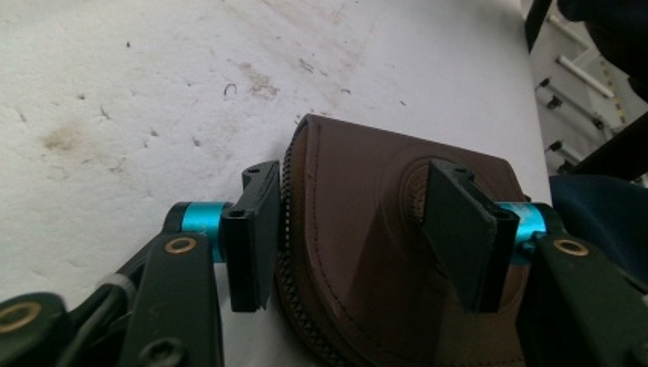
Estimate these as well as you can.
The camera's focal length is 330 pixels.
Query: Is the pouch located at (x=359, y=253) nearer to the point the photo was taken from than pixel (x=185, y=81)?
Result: Yes
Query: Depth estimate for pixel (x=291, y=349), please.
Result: 3.6in
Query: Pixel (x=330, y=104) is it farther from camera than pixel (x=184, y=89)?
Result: Yes
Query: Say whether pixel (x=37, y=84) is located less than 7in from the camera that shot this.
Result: Yes
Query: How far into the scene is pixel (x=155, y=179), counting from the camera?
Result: 4.2in
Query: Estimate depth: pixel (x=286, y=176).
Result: 4.2in
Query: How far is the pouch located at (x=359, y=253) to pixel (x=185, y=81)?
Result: 3.8in
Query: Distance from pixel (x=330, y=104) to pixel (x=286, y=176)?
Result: 2.6in
